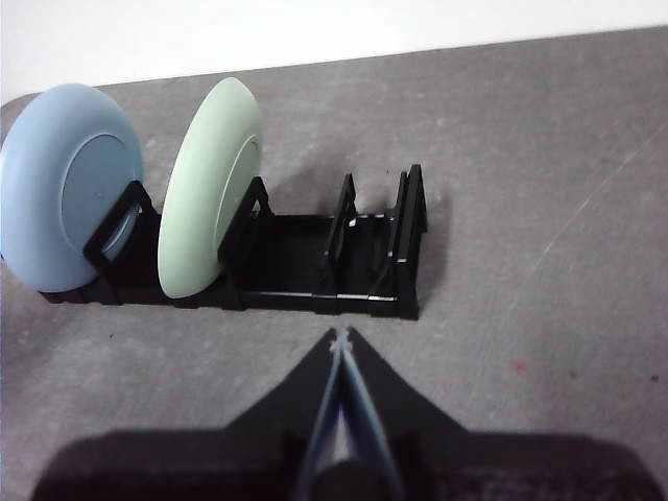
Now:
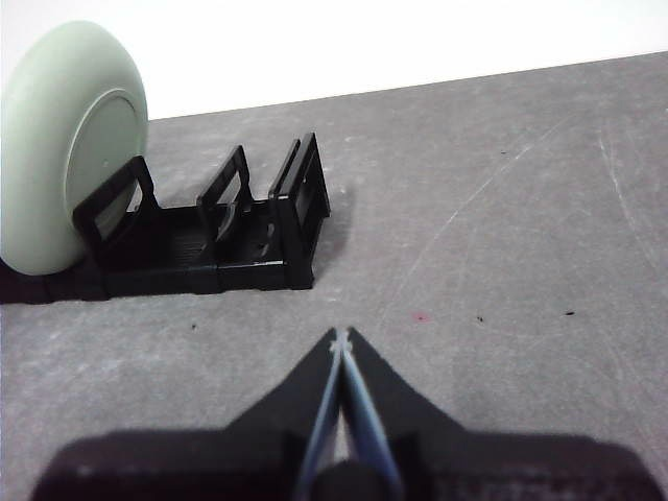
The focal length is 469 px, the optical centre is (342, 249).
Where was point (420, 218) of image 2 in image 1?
[516, 244]
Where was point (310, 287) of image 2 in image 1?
[416, 318]
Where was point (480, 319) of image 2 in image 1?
[572, 375]
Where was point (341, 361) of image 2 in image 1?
on the gripper
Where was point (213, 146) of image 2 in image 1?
[304, 120]
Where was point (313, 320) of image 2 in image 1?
[423, 357]
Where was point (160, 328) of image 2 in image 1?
[293, 347]
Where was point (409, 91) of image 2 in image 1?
[504, 50]
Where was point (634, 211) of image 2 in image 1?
out of view
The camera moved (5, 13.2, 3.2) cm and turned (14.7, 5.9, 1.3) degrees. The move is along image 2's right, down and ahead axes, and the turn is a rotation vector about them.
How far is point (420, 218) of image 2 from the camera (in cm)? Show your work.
Same point in image 1: (516, 244)
Lens distortion: small
Corrected for the turn = (516, 244) rotated by (-14.7, -5.9, -1.3) degrees = (468, 361)
Parallax in y = 361 - 218 = 143 px
Pixels from centre = 361 - 249 = 112 px
Depth = (focal length * move down - pixels from centre * move ahead) / parallax = (469 * 13.2 - 112 * 3.2) / 143 = (6190.8 - 358.4) / 143 = 5832.4 / 143 = 40.8 cm
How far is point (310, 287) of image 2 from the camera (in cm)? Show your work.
Same point in image 1: (416, 318)
Lens distortion: small
Corrected for the turn = (416, 318) rotated by (-14.7, -5.9, -1.3) degrees = (374, 446)
Parallax in y = 446 - 287 = 159 px
Pixels from centre = 446 - 249 = 197 px
Depth = (focal length * move down - pixels from centre * move ahead) / parallax = (469 * 13.2 - 197 * 3.2) / 159 = (6190.8 - 630.4) / 159 = 5560.4 / 159 = 35.0 cm
